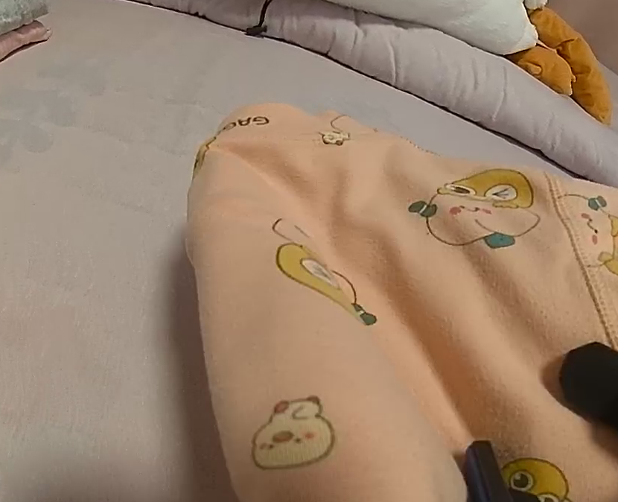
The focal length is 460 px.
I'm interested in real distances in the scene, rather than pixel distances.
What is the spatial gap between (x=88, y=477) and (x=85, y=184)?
16.7cm

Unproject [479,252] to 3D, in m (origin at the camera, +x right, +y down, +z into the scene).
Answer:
(0.051, -0.001, 0.130)

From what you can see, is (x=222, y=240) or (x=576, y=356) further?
(x=222, y=240)

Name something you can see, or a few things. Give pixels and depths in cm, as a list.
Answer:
- rolled lilac quilt [407, 47]: 49.7 cm

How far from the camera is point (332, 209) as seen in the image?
150 millimetres

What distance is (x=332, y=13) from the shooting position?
0.490 meters

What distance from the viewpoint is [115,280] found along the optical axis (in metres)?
0.205

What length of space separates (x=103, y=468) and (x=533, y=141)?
1.857 ft

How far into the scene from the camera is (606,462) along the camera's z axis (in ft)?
0.273

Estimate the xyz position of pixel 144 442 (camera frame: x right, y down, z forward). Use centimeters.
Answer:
(-6.6, 6.8, 15.5)

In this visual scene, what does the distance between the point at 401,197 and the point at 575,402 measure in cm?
8.9

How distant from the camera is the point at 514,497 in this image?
0.254ft

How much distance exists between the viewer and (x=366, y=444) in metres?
0.075

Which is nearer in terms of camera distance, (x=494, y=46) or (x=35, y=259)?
(x=35, y=259)

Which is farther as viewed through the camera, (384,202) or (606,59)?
(606,59)

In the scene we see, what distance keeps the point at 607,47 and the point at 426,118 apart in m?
1.051

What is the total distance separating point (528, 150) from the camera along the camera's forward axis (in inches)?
21.05

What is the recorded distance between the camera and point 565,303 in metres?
0.110
